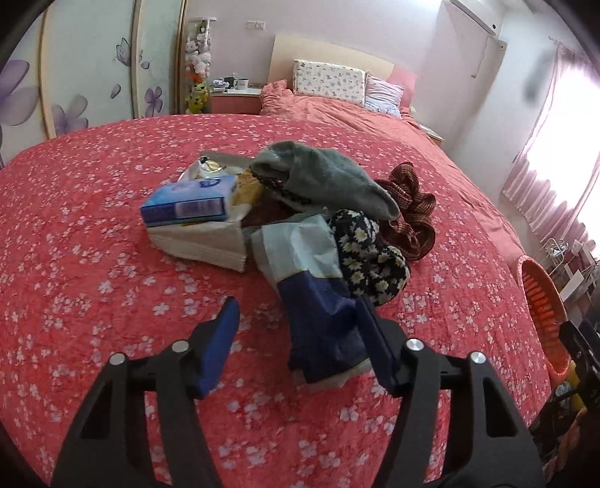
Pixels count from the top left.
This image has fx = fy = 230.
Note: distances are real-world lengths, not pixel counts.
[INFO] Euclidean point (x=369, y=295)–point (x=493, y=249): 0.3 m
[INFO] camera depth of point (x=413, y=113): 2.0 m
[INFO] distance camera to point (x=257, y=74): 1.6 m
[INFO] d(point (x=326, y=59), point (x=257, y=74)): 0.6 m
